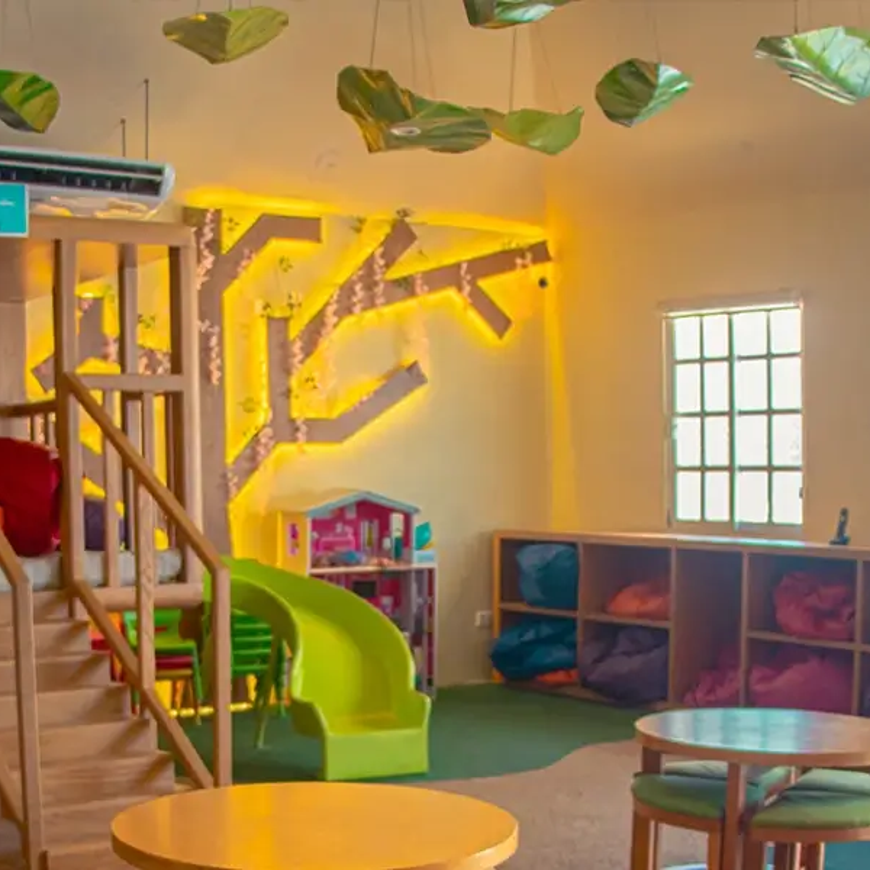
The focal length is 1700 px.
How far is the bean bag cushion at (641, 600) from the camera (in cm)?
952.3
